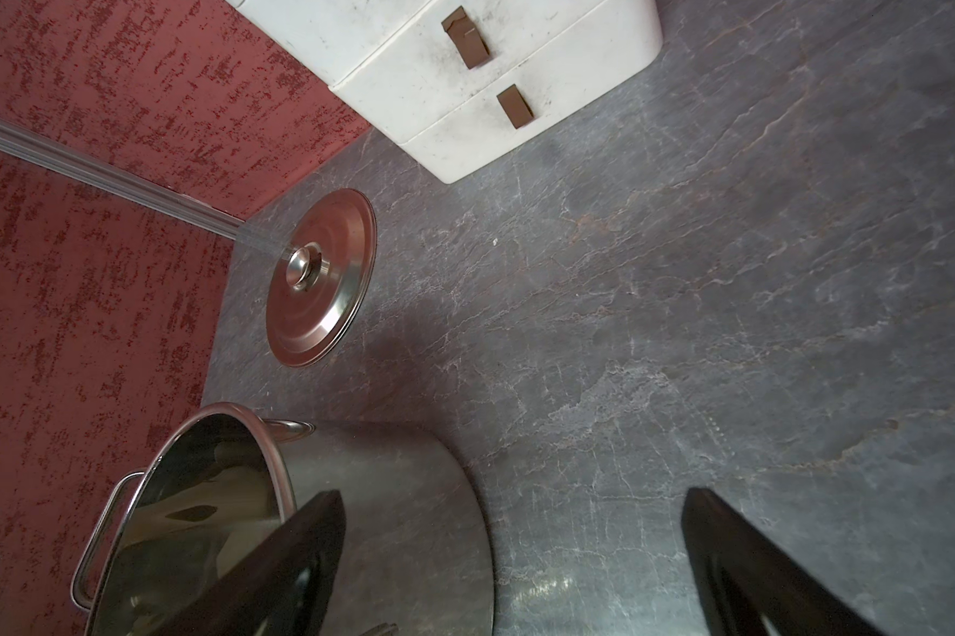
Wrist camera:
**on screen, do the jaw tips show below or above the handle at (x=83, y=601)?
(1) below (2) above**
2

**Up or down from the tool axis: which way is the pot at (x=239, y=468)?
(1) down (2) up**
1

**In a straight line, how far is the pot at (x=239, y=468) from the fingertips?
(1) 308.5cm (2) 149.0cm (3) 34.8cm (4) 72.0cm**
3

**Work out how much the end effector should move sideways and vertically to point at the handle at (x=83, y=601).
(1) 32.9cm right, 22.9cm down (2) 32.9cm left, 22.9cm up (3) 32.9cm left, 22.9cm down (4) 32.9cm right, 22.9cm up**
3

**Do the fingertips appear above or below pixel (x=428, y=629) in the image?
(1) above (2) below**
1

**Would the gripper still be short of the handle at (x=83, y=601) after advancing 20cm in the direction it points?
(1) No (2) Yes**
1

